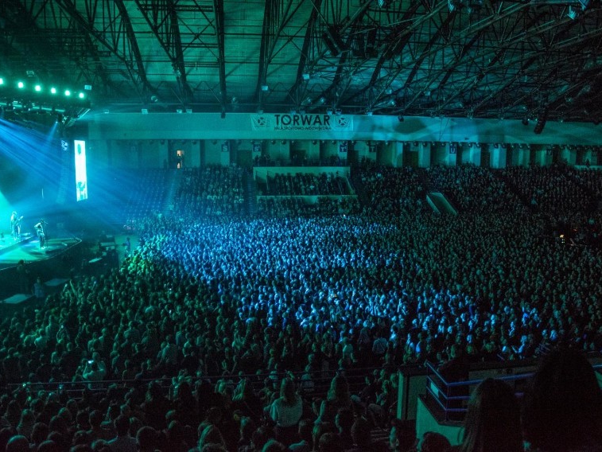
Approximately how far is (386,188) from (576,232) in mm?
10690

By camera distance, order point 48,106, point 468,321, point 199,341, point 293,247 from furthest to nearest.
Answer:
1. point 48,106
2. point 293,247
3. point 468,321
4. point 199,341

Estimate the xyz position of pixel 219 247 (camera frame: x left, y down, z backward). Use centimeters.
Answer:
(267, 72, -1424)

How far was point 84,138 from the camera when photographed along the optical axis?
26071mm

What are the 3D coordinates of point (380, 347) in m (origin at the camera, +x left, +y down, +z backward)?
(-1.34, 2.05, -7.36)

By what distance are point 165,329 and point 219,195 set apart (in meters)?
18.4

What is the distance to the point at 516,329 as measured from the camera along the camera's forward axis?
26.3 feet

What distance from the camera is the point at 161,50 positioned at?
19.5 m

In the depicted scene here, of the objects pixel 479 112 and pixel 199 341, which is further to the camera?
pixel 479 112

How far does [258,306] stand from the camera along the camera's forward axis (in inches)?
353

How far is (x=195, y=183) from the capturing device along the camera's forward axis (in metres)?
26.5

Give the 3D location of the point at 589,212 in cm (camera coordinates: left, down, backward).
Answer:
(-1699, -77, -2591)

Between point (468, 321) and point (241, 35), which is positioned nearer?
point (468, 321)

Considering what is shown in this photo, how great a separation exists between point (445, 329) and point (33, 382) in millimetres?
6812

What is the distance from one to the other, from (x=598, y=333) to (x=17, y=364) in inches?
376

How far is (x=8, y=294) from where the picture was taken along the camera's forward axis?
1296cm

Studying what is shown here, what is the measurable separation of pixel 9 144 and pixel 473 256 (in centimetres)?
1887

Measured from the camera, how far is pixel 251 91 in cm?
2573

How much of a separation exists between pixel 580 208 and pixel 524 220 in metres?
8.38

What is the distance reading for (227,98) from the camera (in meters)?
26.9

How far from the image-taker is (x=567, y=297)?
9.76 m

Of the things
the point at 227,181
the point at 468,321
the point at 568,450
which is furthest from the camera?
the point at 227,181

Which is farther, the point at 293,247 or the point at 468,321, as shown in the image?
the point at 293,247
